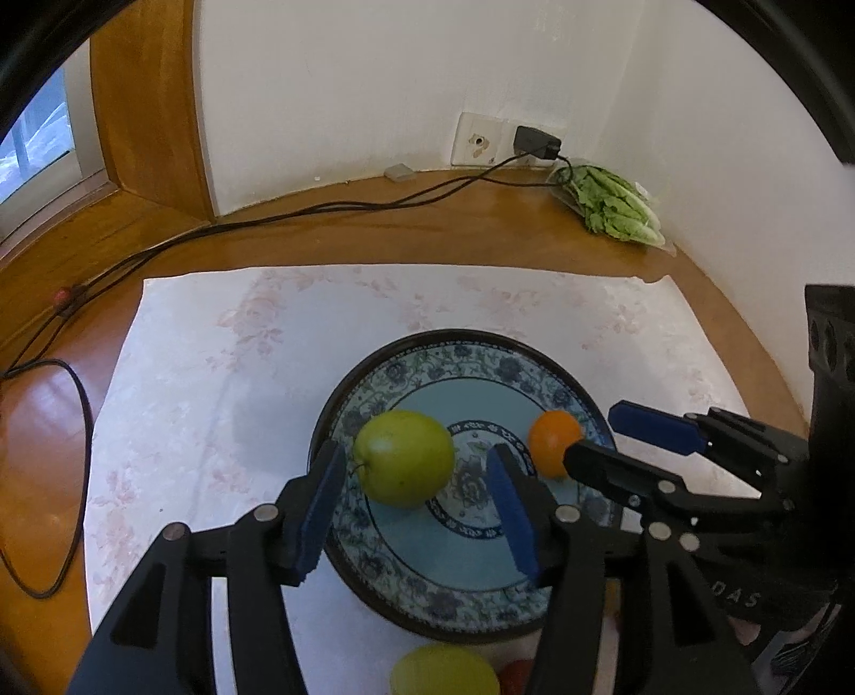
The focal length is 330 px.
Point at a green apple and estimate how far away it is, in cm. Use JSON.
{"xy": [404, 457], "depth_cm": 12.5}
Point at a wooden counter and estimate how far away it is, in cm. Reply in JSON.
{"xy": [374, 234], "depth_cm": 29.5}
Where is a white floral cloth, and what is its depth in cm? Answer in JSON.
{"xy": [214, 374], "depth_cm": 17.7}
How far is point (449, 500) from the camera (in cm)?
15.6
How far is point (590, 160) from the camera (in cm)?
56.0
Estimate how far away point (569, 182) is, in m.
0.38
